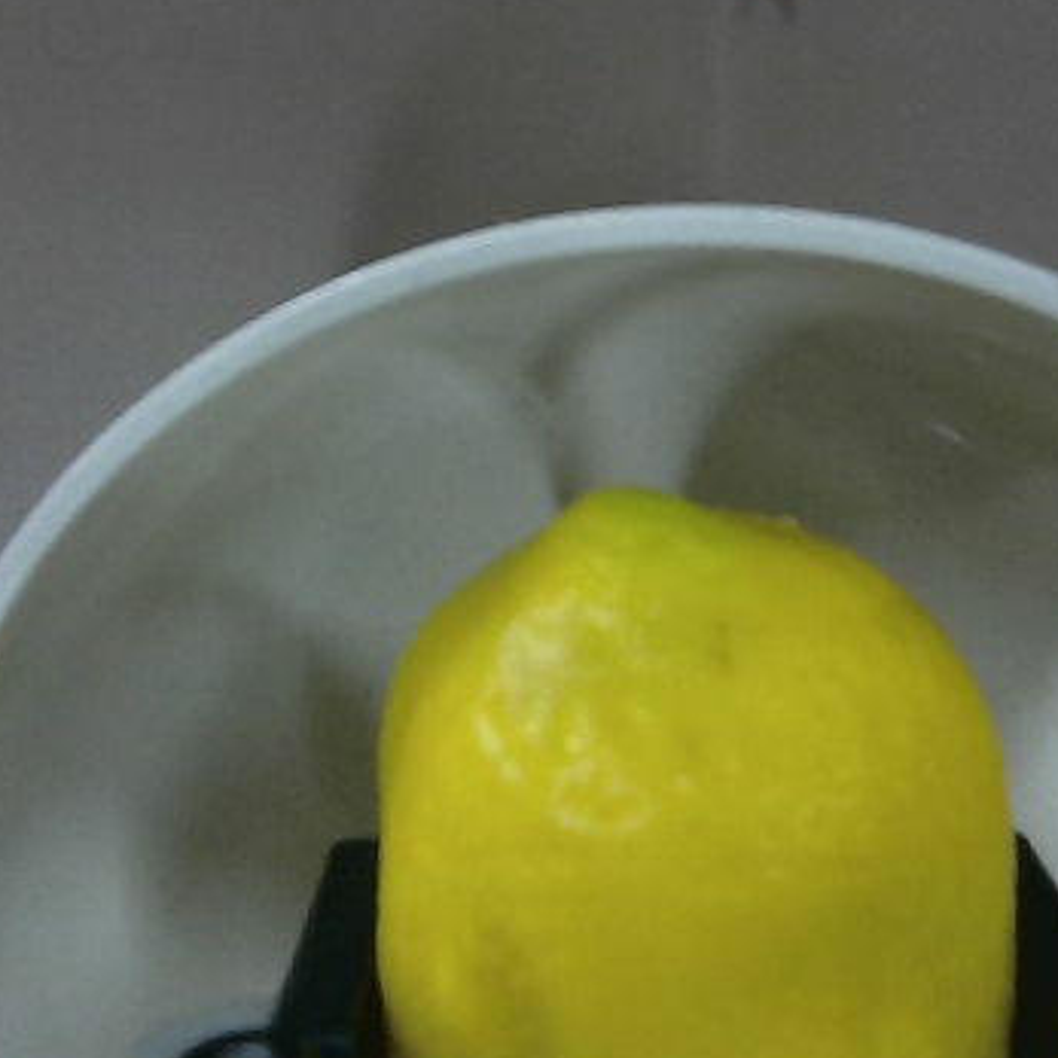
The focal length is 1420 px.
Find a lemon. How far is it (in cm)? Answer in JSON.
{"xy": [696, 821], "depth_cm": 13.0}
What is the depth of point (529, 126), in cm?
18.3
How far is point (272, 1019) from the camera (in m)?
0.117
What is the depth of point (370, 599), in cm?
19.1
